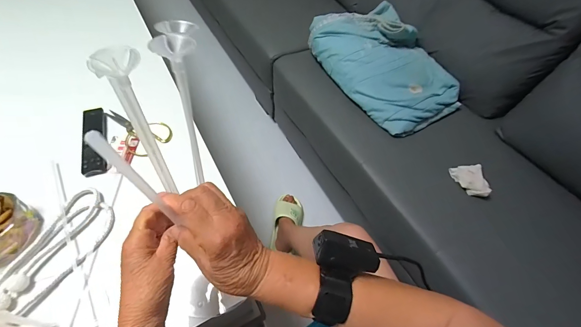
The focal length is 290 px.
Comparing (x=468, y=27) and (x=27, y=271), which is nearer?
(x=27, y=271)

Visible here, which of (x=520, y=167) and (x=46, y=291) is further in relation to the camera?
(x=520, y=167)

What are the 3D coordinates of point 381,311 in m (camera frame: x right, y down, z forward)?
(0.094, 0.153, 0.296)

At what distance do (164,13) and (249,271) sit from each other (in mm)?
1718

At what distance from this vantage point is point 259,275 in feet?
0.980

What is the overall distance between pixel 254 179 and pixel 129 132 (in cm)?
64.7

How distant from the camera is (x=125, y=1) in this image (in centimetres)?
88.0

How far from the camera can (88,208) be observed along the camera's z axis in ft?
1.624

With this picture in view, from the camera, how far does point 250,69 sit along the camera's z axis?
1232mm

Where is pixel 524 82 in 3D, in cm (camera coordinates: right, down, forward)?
(63.3, -22.0, 78.1)

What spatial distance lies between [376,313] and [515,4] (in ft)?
2.944

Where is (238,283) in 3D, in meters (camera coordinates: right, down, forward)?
(-0.052, 0.120, 0.288)

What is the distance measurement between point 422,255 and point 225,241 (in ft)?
1.843

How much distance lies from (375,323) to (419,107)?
0.680 meters

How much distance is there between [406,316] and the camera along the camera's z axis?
0.950 ft

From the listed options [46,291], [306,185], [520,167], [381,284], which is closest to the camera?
[381,284]

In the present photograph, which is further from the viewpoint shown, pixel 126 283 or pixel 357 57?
pixel 357 57

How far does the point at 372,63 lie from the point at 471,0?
0.330 meters

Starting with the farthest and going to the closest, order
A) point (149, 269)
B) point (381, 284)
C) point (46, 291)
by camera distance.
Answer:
point (46, 291), point (381, 284), point (149, 269)

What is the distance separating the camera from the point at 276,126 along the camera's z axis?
1.257 m

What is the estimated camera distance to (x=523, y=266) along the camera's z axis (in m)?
0.881

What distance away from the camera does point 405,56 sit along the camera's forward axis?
894 mm

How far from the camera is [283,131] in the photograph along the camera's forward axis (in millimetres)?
1199
